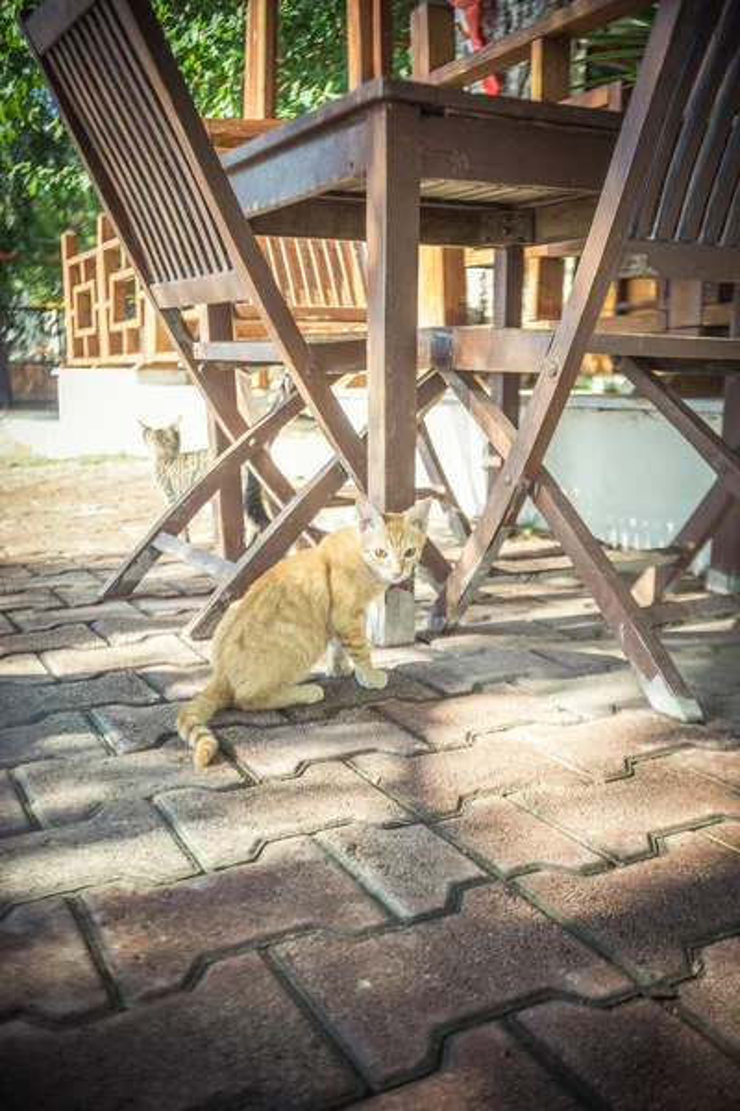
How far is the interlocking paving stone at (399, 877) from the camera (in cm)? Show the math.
Opposite edges: (316, 835), (482, 875)
Actual span ≈ 31.5 cm
Span in pixels = √((482 − 316)² + (875 − 835)²) = 171 px
Focal length ≈ 920 px
Distance from the camera = focal length × actual span / span in pixels = 920 × 31.5 / 171 = 169.5 cm
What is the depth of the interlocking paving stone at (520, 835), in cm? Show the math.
Opposite edges: (439, 826), (602, 861)
Actual span ≈ 32.5 cm
Span in pixels = √((602 − 439)² + (861 − 826)²) = 167 px
Distance from the camera = focal length × actual span / span in pixels = 920 × 32.5 / 167 = 179.0 cm
